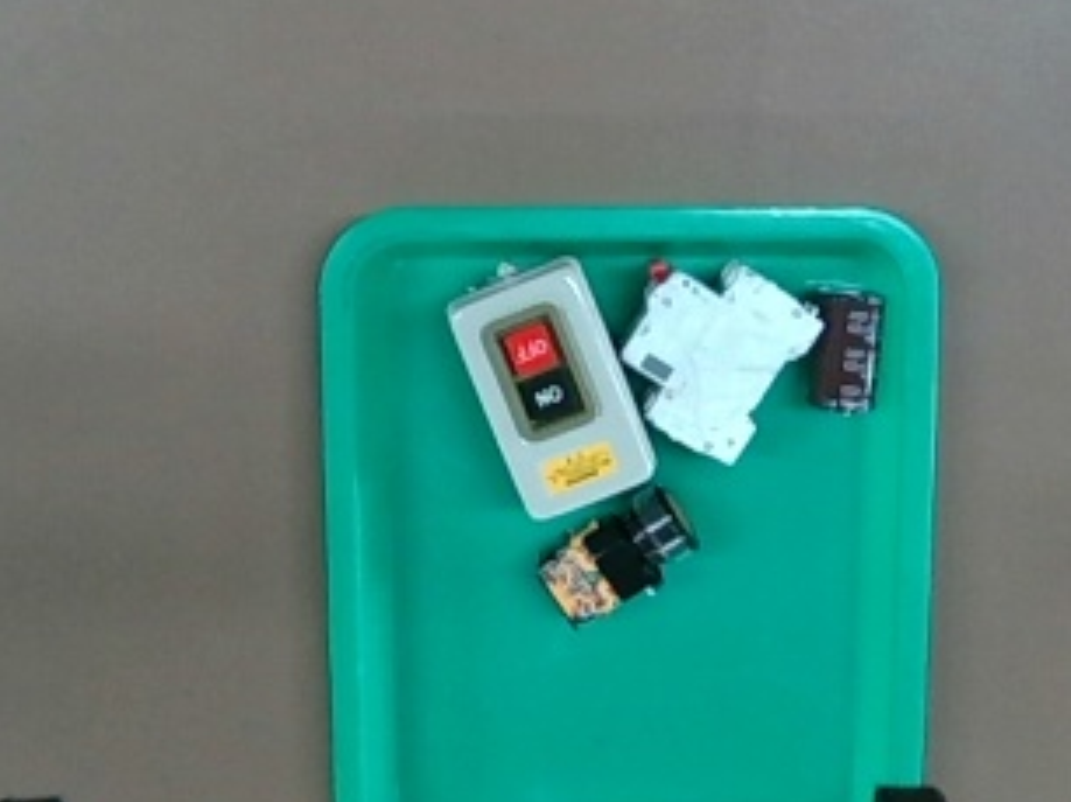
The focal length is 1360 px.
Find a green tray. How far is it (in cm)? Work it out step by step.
Pixel: (666, 765)
Opposite edges: (330, 572), (929, 572)
Apparent span = 929 − 330 = 599 px
True span ≈ 26.7 cm
Depth = focal length × true span / apparent span = 1360 × 26.7 / 599 = 60.6 cm
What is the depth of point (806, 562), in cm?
61.8
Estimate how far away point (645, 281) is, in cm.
59.2
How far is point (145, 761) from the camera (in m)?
0.630
